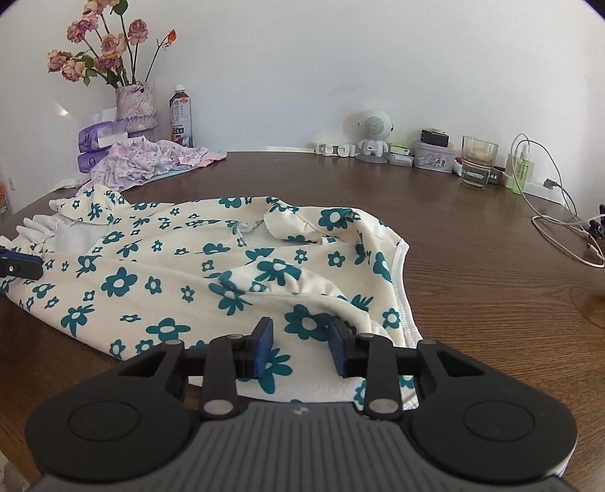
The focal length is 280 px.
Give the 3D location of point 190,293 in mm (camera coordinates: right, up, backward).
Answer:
(-81, -28, -191)

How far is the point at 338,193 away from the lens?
0.432 meters

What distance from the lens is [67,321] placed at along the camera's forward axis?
5.98 inches

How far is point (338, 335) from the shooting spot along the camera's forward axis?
114 mm

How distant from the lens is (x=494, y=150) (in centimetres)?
47.4

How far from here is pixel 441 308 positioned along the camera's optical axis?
0.661 feet

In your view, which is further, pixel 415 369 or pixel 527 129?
pixel 527 129

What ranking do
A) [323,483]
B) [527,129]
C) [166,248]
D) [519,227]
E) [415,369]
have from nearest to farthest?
[323,483]
[415,369]
[166,248]
[519,227]
[527,129]

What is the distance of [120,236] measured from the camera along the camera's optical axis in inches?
11.15

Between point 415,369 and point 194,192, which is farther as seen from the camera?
point 194,192

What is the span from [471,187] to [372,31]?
1.528 ft

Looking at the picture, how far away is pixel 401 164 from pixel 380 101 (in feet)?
0.592

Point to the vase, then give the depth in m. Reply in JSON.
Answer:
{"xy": [136, 106], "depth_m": 0.615}

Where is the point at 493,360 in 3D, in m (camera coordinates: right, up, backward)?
(0.131, -0.073, -0.152)

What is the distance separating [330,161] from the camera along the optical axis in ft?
2.058

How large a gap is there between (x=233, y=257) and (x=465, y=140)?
557mm

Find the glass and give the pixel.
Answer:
[478, 163]

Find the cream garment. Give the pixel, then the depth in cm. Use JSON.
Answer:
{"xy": [197, 265], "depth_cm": 23.6}

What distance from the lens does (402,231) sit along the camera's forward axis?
1.047 ft

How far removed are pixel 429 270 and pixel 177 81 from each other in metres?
0.835
